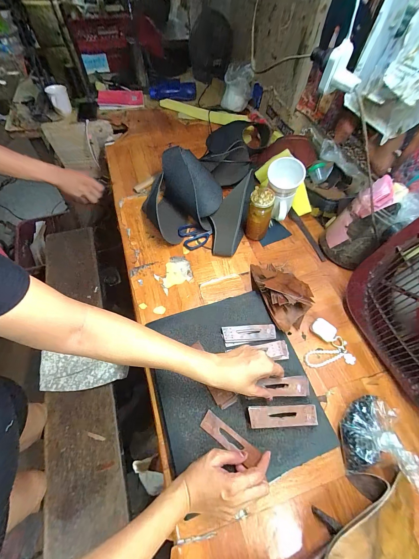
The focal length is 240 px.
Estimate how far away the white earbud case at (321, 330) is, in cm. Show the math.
Opposite edges: (313, 322), (335, 338)
Physical span ≈ 6.4 cm
Span in the image = √((335 − 313)² + (338 − 322)²) = 27 px
Distance = focal length × physical span ÷ span in the image = 240 × 6.4 ÷ 27 = 56.9 cm
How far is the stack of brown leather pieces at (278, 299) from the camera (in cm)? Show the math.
Opposite edges: (257, 265), (297, 330)
Physical span ≈ 18.3 cm
Span in the image = √((297 − 257)² + (330 − 265)²) = 76 px
Distance = focal length × physical span ÷ span in the image = 240 × 18.3 ÷ 76 = 57.8 cm
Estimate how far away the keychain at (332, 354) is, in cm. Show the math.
Opposite edges: (303, 358), (356, 358)
Physical span ≈ 11.5 cm
Span in the image = 356 − 303 = 53 px
Distance = focal length × physical span ÷ span in the image = 240 × 11.5 ÷ 53 = 52.1 cm
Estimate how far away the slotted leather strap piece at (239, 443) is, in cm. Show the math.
Opposite edges: (203, 418), (258, 463)
Physical span ≈ 12.6 cm
Span in the image = √((258 − 203)² + (463 − 418)²) = 71 px
Distance = focal length × physical span ÷ span in the image = 240 × 12.6 ÷ 71 = 42.6 cm
